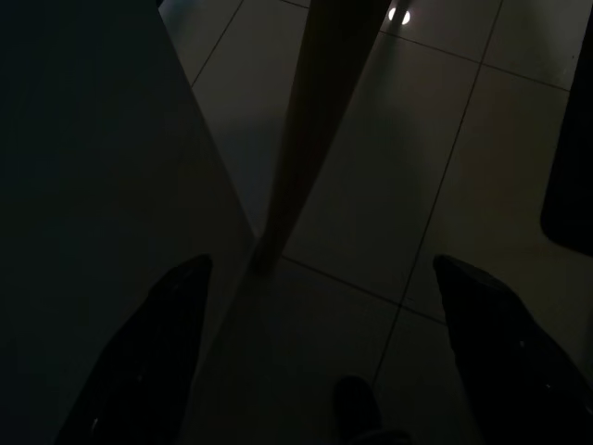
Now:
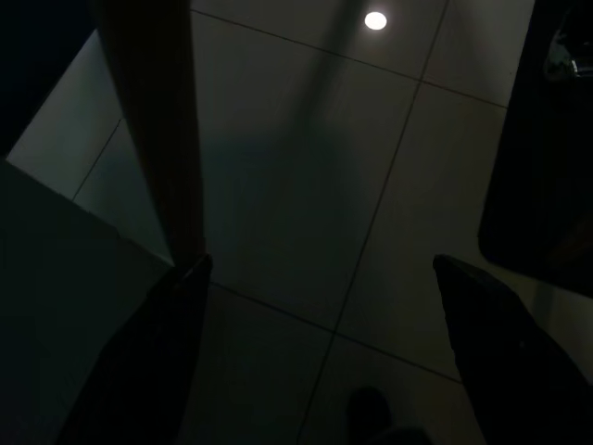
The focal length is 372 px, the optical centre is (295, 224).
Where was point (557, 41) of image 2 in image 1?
out of view
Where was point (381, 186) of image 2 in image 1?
[444, 166]
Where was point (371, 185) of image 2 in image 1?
[434, 165]
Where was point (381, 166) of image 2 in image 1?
[444, 146]
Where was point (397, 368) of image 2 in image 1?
hidden
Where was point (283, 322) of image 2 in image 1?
[352, 294]
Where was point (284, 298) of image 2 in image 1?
[352, 272]
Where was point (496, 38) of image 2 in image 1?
[559, 22]
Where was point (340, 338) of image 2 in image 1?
[407, 312]
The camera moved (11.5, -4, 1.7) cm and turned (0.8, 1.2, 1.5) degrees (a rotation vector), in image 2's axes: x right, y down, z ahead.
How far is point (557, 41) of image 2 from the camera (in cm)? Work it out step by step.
Same point in image 1: out of view, so can't triangulate
Estimated depth ≈ 78.7 cm
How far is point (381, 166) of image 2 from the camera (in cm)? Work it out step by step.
Same point in image 1: (444, 146)
Lens distortion: small
Corrected for the turn = (444, 146) rotated by (-0.8, -1.2, -1.5) degrees = (433, 148)
Shift in x = 433 − 381 = 52 px
Pixels from centre = 433 − 295 = 138 px
Depth = (focal length × move right − pixels from centre × move ahead) / shift = (372 × 11.5 − 138 × 1.7) / 52 = (4278 − 234.6) / 52 = 4043.4 / 52 = 77.8 cm
